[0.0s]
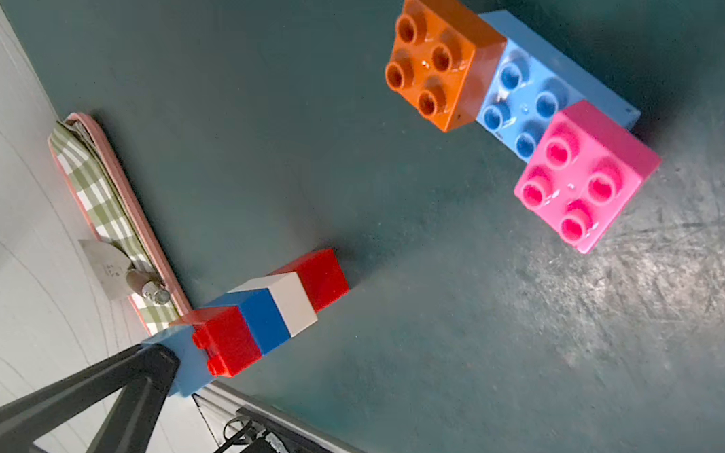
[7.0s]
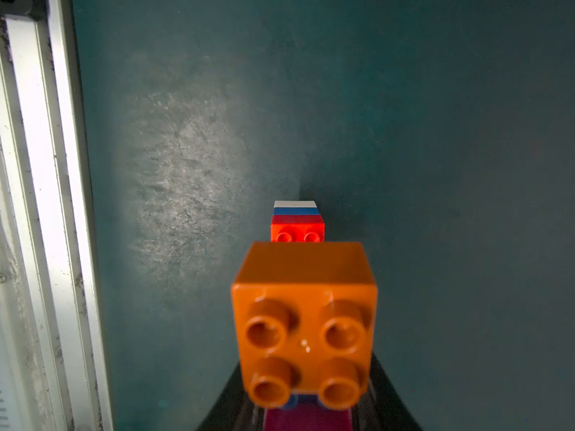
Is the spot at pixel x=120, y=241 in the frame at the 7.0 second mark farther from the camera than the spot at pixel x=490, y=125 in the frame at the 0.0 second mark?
Yep
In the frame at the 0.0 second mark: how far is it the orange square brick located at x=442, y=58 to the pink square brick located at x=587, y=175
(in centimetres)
Approximately 6.1 cm
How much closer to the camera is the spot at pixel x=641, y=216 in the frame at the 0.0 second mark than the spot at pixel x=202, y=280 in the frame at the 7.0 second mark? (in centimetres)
10.1 cm
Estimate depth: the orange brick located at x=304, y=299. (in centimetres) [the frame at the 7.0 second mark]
Approximately 5.5 cm
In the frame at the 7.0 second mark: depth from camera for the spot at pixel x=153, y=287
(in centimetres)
Approximately 25.8 cm
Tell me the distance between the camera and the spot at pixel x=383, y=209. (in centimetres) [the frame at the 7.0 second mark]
Approximately 24.4 cm
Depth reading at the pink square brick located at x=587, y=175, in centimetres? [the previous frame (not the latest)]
Approximately 13.0 cm
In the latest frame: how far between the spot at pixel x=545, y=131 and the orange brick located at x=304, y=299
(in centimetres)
Approximately 32.4 cm
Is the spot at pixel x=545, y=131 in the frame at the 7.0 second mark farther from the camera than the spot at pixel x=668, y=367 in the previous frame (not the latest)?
Yep
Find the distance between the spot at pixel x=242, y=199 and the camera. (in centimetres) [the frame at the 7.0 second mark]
Approximately 23.9 cm
